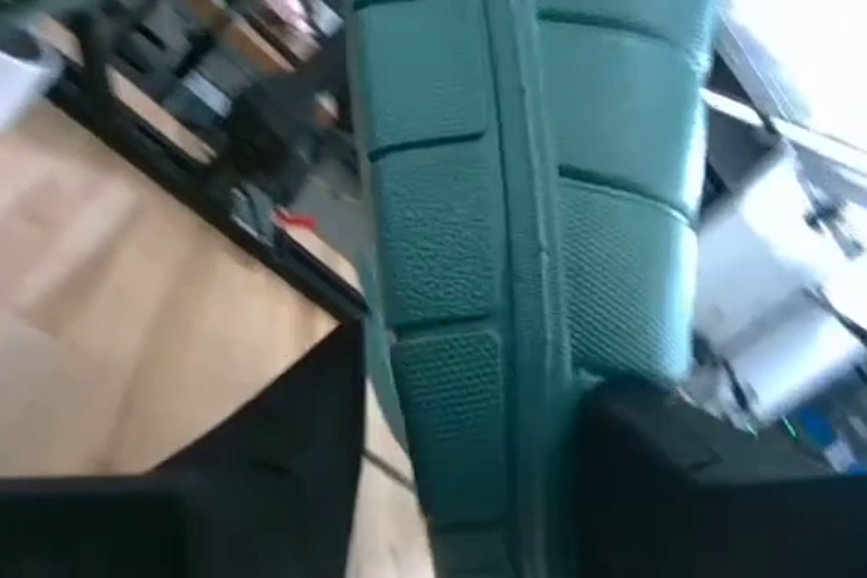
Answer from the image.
* **pre-approach gripper alignment for the ribbed sole near (x=525, y=192):** Right: 0.2 in and up: 1.3 in
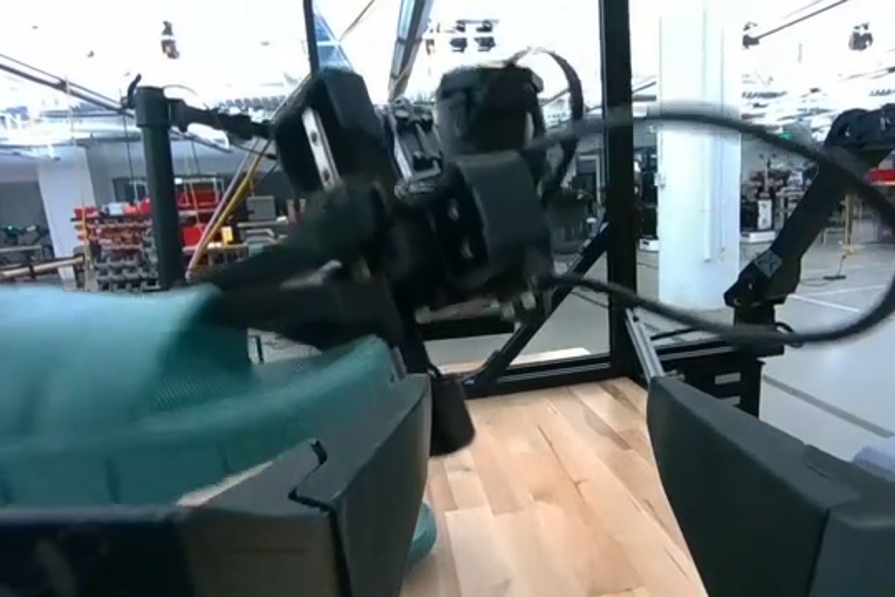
* **pre-approach gripper alignment for the held slide near (x=125, y=398):** Left: 4.2 in and down: 0.6 in
